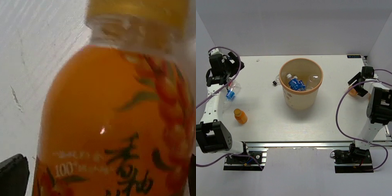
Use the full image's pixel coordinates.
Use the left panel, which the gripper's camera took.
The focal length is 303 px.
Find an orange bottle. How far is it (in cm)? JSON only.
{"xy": [112, 163], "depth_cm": 10.3}
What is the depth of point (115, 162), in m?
0.10
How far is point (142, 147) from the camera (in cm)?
10.4
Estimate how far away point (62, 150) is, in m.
0.11
